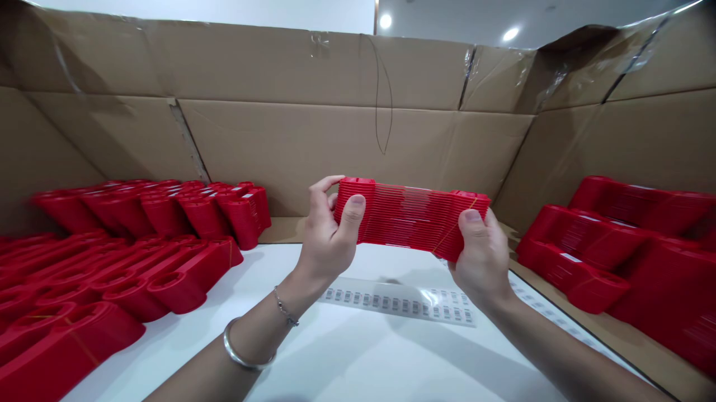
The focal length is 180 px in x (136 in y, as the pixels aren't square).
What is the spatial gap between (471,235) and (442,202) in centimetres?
4.5

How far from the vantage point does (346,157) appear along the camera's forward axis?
512 mm

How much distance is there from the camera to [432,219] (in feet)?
0.589

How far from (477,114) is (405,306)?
645 mm

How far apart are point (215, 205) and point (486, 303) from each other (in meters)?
0.505

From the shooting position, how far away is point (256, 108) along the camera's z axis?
0.451m

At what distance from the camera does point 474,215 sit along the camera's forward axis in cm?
15.8

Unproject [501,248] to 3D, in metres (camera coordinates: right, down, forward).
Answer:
(0.124, 0.061, 0.164)

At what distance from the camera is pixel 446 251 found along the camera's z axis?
183 millimetres

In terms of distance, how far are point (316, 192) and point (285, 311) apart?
13.5cm

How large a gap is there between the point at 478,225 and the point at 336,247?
0.124m

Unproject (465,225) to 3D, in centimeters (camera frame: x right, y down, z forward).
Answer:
(8.8, 3.1, 15.7)

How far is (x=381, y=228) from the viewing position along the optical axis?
185 millimetres

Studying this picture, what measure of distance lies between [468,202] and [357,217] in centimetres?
10.6

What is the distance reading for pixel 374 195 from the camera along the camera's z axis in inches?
7.02

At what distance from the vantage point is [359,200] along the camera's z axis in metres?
0.163

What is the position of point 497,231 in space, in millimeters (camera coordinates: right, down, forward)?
(128, 41, 174)

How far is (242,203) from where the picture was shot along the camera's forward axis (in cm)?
39.3
